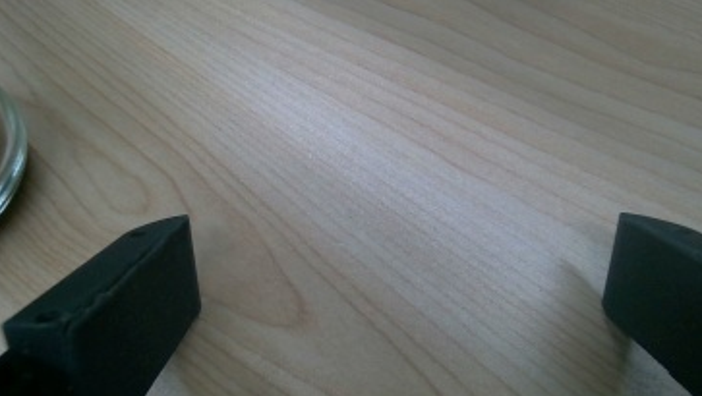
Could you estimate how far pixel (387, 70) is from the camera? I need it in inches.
5 in

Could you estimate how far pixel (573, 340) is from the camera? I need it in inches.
4 in

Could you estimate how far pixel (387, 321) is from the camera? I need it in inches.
4 in

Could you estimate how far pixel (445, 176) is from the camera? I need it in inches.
5 in

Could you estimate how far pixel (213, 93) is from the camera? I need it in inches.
5 in

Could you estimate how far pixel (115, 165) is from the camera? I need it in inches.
5 in

